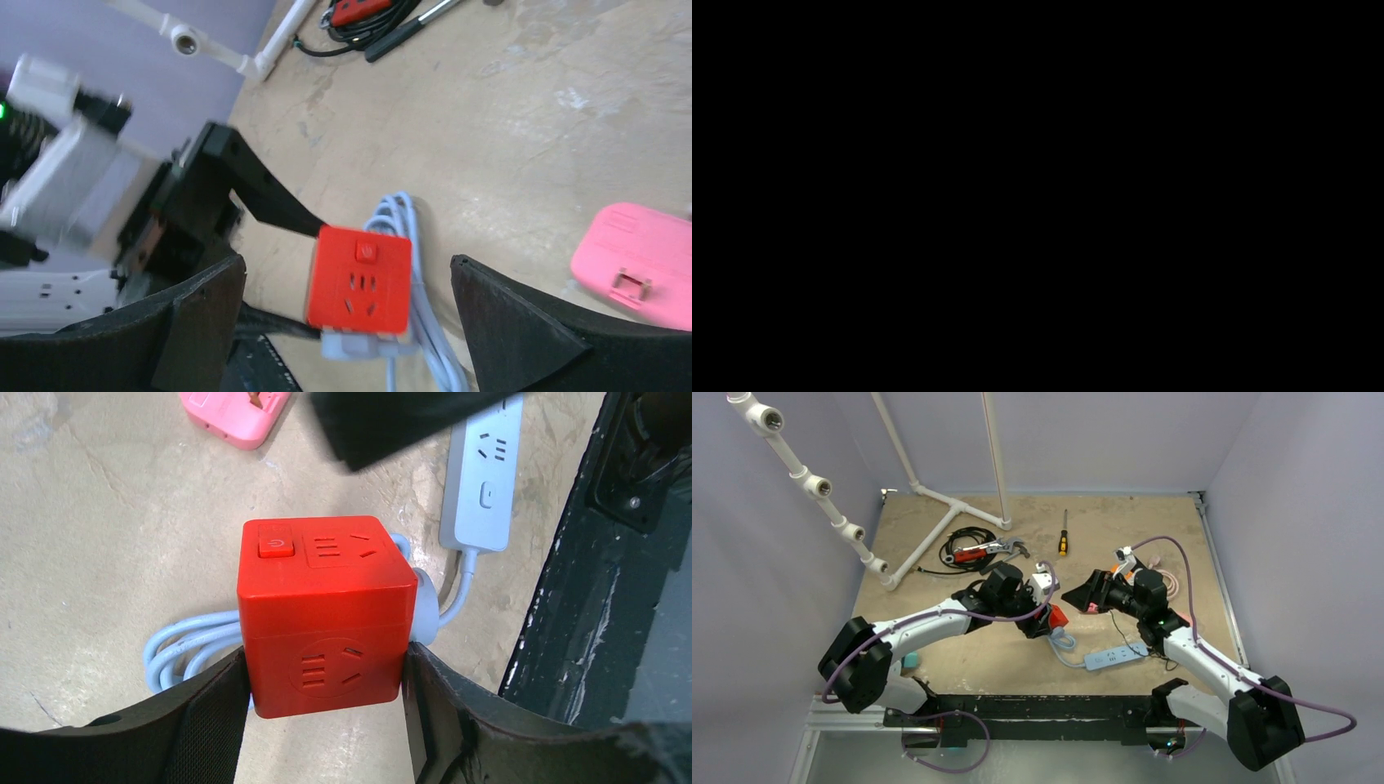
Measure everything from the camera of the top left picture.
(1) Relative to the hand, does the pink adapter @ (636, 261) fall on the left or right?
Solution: right
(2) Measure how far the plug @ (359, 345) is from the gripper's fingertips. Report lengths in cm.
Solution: 9.3
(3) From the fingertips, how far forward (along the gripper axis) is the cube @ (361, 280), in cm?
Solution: 2.8
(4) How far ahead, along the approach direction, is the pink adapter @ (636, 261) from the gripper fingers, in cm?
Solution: 2.6
